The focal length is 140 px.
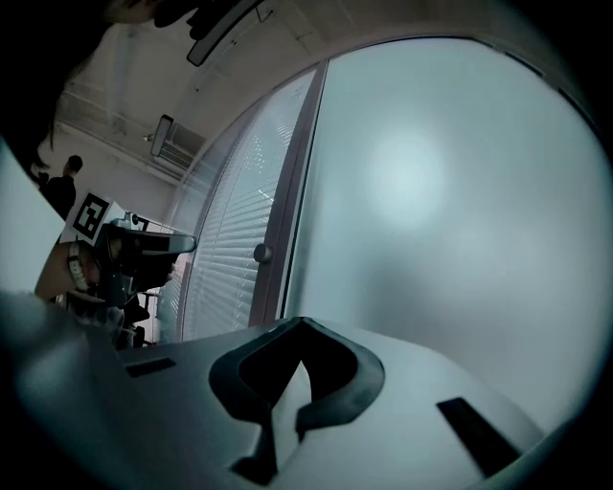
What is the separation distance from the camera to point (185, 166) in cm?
265.3
